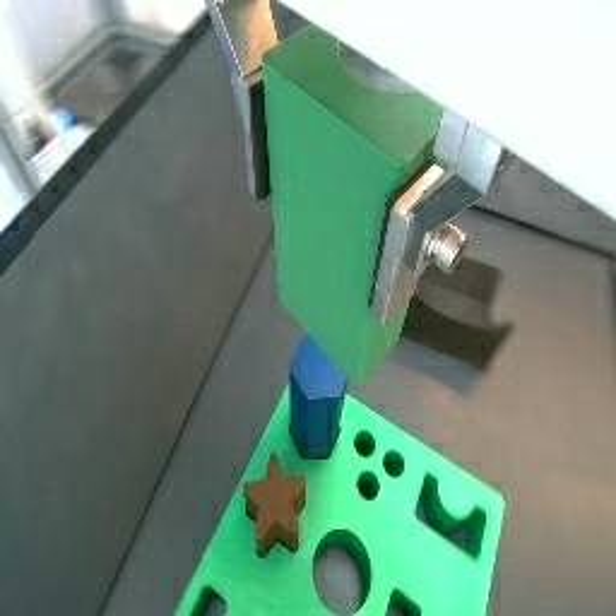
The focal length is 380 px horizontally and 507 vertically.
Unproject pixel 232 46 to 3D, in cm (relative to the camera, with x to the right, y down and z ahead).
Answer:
(-2.4, -6.9, 13.0)

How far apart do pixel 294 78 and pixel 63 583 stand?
0.38 meters

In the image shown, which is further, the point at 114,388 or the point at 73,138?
the point at 73,138

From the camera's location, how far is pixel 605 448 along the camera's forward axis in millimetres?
434

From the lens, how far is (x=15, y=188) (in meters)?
0.49

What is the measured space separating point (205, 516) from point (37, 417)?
0.17 m

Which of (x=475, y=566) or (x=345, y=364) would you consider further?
(x=475, y=566)

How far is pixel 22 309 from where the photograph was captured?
0.34m

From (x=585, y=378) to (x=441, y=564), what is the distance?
0.969 feet

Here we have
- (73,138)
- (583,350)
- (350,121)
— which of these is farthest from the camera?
(73,138)

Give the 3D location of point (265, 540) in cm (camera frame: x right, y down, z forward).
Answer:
(-2.9, 14.2, 30.8)

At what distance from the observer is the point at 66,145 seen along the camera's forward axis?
20.23 inches

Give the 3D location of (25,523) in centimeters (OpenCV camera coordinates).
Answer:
(-23.6, 13.6, 31.9)

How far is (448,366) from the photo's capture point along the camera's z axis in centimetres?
48.0

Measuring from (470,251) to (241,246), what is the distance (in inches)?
13.44

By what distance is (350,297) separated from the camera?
0.547ft

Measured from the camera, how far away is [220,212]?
1.654 ft

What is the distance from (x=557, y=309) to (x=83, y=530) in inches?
23.99

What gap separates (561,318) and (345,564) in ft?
1.28

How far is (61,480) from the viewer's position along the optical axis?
342 mm

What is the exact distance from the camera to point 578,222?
593 mm

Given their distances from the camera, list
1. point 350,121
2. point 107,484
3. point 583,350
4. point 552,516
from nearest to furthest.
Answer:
1. point 350,121
2. point 107,484
3. point 552,516
4. point 583,350

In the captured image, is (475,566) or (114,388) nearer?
(475,566)
